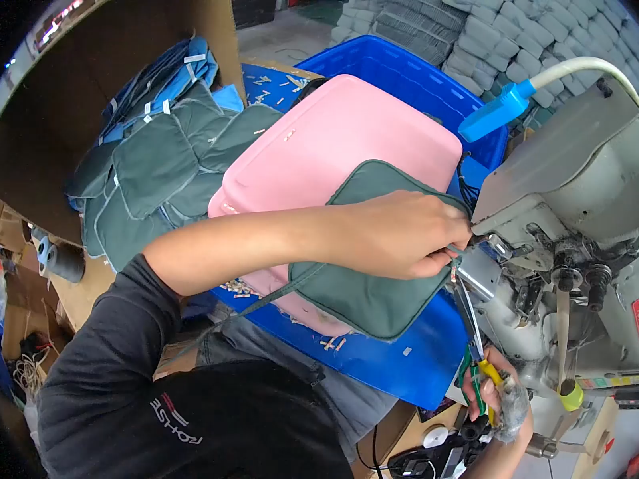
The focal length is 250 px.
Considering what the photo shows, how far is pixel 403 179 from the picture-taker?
11.92 inches

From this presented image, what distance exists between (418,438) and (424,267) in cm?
68.5

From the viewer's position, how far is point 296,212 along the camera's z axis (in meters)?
0.209

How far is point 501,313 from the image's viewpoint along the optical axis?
24.8 centimetres

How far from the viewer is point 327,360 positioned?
0.364 metres

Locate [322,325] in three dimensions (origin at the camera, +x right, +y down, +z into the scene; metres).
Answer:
(0.003, 0.121, 0.334)

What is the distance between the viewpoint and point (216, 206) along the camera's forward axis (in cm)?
31.6

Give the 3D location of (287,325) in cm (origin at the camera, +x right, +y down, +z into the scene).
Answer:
(-5.3, 14.0, 38.3)

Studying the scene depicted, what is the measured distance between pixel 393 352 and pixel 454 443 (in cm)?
54.8

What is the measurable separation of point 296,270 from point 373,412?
1.325 feet

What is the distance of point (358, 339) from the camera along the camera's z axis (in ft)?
1.230

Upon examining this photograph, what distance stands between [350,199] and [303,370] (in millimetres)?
341

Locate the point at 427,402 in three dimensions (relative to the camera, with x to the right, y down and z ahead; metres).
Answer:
(0.188, 0.290, 0.336)

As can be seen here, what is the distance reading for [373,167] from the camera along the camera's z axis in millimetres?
311

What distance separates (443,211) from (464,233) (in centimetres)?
3.0

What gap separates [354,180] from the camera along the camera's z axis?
0.300 meters

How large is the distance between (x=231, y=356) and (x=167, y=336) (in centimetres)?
22.8

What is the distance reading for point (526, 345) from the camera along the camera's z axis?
243 millimetres
